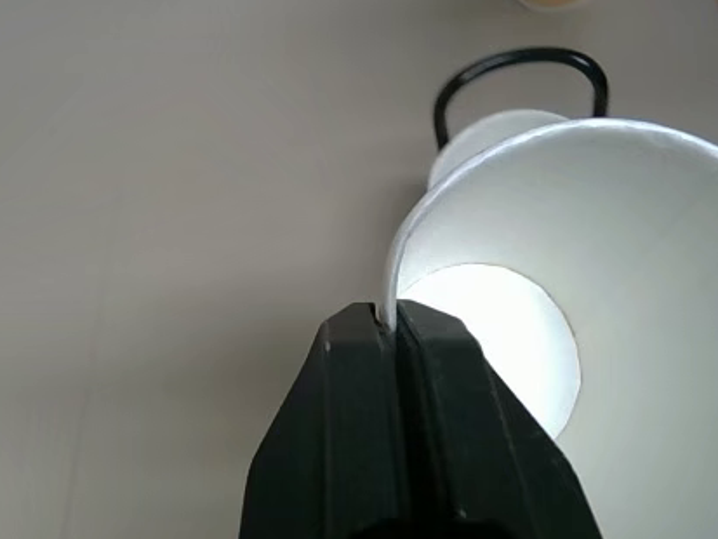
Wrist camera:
Is distance camera to the spot at column 565, row 310 smaller than 20 cm? Return JSON.

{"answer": true}

Does the spot at column 586, row 240 or the spot at column 320, row 343 sit farther from the camera? Return JSON.

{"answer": "spot at column 586, row 240"}

Where along the depth axis is the spot at column 374, row 386, counting from the camera? (Unit: centimeters) Return JSON.

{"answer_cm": 7.1}

Depth reading at the spot at column 444, row 482? (Unit: centimeters) Return JSON.

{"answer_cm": 6.2}

In this picture, how far from the camera is the spot at column 532, row 6? (Unit: centimeters) Return JSON.

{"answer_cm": 44.3}

